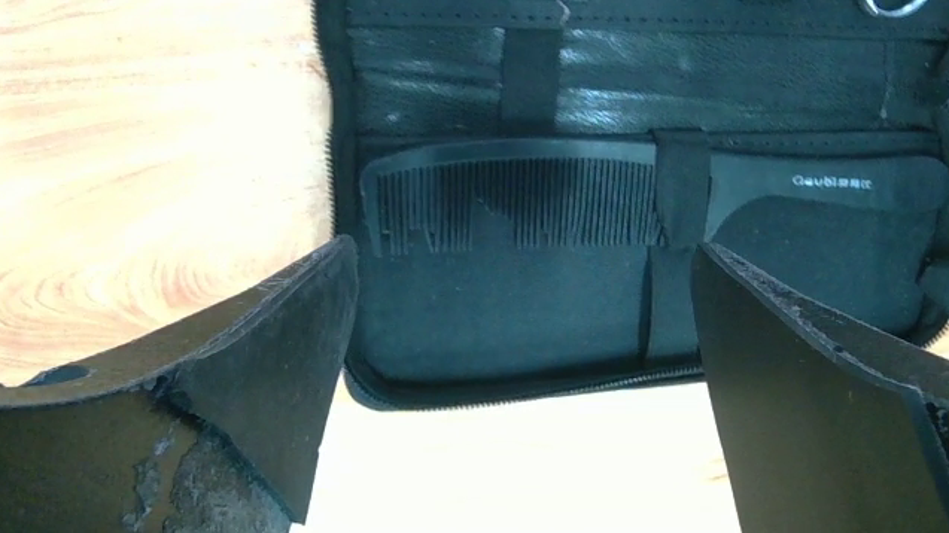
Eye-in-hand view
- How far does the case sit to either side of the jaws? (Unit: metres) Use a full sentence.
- The arm's lateral step to align the jaws with the case is 0.023 m to the right.
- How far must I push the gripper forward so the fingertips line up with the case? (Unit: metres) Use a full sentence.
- Projected onto the approach axis, the distance from the fingertips to the case comes to 0.064 m.
